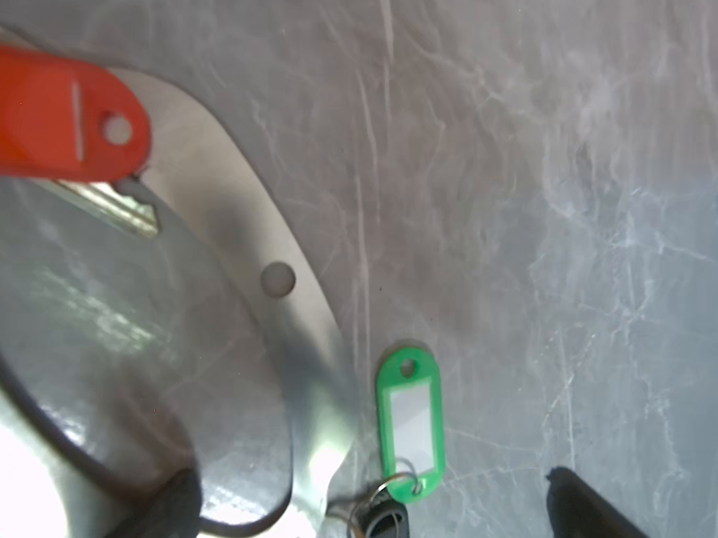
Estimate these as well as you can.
Input: Do the jaws appear to the right of the red-orange tag located at (2,104)?
A) No
B) Yes
Output: B) Yes
Input: Is the perpendicular distance from the black-headed key to the gripper's pointing axis at most 1.6 cm?
A) No
B) Yes
Output: A) No
Input: The green tag located at (411,420) is where the red-orange tag located at (2,104) has to end up. Which way does it move, left or right?
A) right
B) left
Output: A) right
Input: Assess: does a 1.3 cm forward motion of the gripper take the fingertips past the green tag located at (411,420)?
A) Yes
B) No
Output: B) No
Input: The red-orange tag located at (2,104) is staying where it is; to get the green tag located at (411,420) there, must it go farther from the camera or closer to it?
A) farther
B) closer
Output: B) closer
